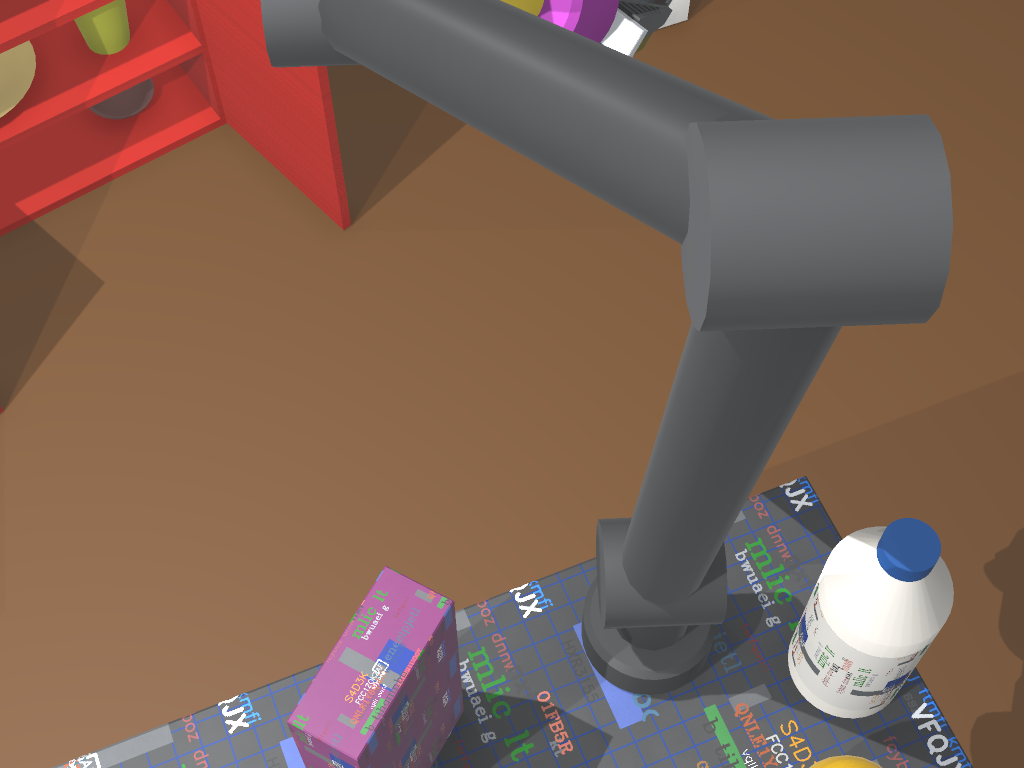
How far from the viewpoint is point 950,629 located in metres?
1.806

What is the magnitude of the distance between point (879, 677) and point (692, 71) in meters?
1.552

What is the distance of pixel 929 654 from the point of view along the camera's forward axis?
5.874ft

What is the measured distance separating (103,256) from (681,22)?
0.934m

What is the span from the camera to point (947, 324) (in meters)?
2.025

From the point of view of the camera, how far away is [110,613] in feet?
5.959

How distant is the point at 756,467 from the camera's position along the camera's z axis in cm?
59.4

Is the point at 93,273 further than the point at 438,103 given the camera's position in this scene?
Yes

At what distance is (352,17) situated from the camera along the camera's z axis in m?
0.599

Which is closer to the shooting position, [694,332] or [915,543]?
[694,332]

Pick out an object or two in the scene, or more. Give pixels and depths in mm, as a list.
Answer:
- box [385,683]: 727 mm

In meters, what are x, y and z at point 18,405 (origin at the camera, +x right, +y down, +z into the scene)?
(-0.645, 0.028, 1.961)

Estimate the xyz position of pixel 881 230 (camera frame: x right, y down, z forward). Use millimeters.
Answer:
(100, -42, 407)

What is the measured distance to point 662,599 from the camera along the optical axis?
80.1cm

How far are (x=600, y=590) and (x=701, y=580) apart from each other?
0.250 ft

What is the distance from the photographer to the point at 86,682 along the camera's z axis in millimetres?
1773

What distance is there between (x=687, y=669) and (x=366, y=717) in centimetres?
23.7

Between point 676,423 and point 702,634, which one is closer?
point 676,423
